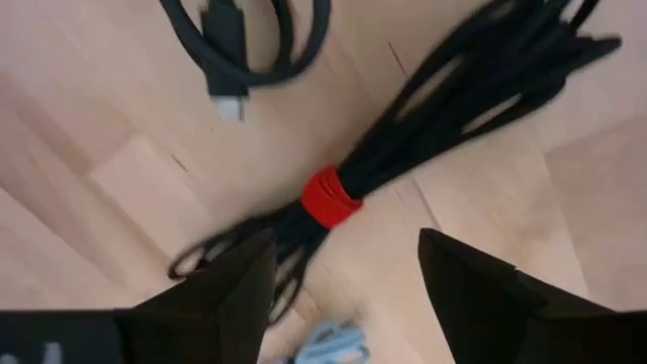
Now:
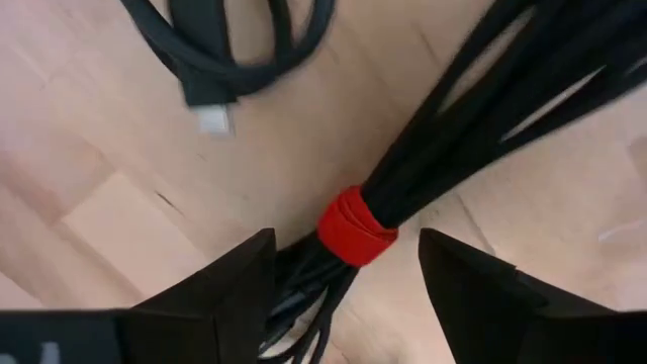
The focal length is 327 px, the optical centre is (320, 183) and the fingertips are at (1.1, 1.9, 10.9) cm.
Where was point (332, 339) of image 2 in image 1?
[306, 287]
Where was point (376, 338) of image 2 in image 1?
[344, 291]
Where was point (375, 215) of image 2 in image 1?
[346, 190]
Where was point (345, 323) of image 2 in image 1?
[317, 274]
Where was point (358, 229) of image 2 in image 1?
[333, 199]
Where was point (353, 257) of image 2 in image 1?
[327, 221]
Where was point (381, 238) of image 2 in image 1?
[350, 207]
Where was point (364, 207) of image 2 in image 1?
[338, 184]
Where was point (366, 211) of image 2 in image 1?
[340, 187]
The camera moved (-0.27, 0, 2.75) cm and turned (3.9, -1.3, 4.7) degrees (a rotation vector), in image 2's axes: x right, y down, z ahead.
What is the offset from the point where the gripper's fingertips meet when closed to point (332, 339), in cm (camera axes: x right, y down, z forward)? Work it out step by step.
Match in image 1: (306, 287)
Lens distortion: small
With the camera's turn undone = (306, 287) rotated by (-3.9, 1.3, -4.7) degrees = (323, 313)
Disparity in y = 313 - 339 = -26 px
Pixels from centre = 313 - 183 = 130 px
Depth = (focal length * move down - pixels from centre * move ahead) / disparity = (327 * 0 - 130 * 2.75) / (-26) = (0 - 357.5) / (-26) = -357.5 / (-26) = 13.8 cm
Right of the camera = (x - centre x) * depth / focal length = (332 - 320) * 13.8 / 327 = 0.5 cm
Down from the camera = (y - centre y) * depth / focal length = (339 - 183) * 13.8 / 327 = 6.6 cm
From the fingertips = (right, down, depth) - fingertips = (0.5, 6.6, 13.8) - (1.1, 1.9, 10.9) = (-0.6, 4.7, 2.9) cm
Between the fingers? no
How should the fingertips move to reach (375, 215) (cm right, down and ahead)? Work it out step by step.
Match in image 1: (346, 190)
Lens distortion: small
With the camera's turn undone = (346, 190) rotated by (-3.9, 1.3, -4.7) degrees = (355, 210)
Disparity in x = 355 - 375 = -20 px
Pixels from centre = 355 - 320 = 35 px
Depth = (focal length * move right - pixels from centre * move ahead) / disparity = (327 * (-0.27) - 35 * 2.75) / (-20) = (-88.29 - 96.25) / (-20) = -184.54 / (-20) = 9.2 cm
Right of the camera = (x - centre x) * depth / focal length = (375 - 320) * 9.2 / 327 = 1.5 cm
Down from the camera = (y - centre y) * depth / focal length = (215 - 183) * 9.2 / 327 = 0.9 cm
From the fingertips = (right, down, depth) - fingertips = (1.5, 0.9, 9.2) - (1.1, 1.9, 10.9) = (0.4, -1.0, -1.7) cm
Between the fingers? maybe
